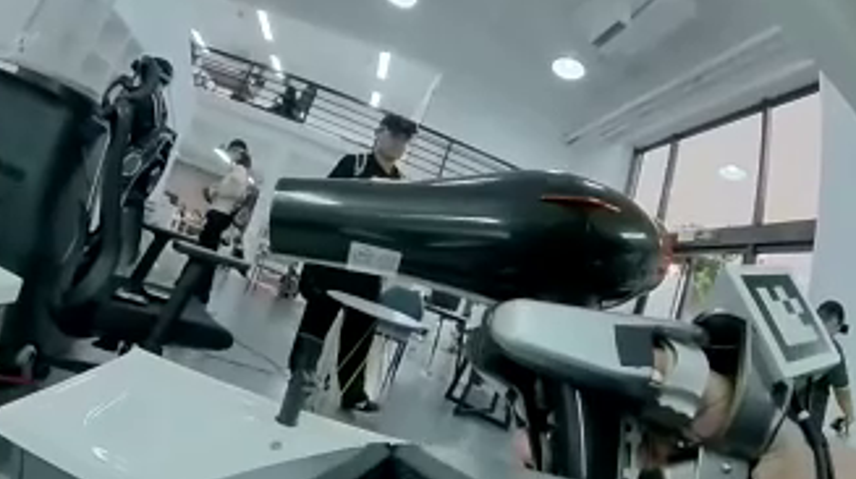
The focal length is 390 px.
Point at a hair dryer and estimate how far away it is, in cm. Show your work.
Position in the image: (459, 239)
Opposite edges: (466, 293), (470, 175)
Size in pixels = sqrt((470 - 466)^2 + (293 - 175)^2) = 118 px
Actual size: about 6.2 cm
Distance = focal length * actual size / size in pixels = 390 * 6.2 / 118 = 20.5 cm
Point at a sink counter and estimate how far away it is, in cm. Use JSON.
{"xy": [158, 417], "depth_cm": 55.5}
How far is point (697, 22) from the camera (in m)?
3.599
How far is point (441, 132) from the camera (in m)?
6.404
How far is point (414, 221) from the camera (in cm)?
19.5
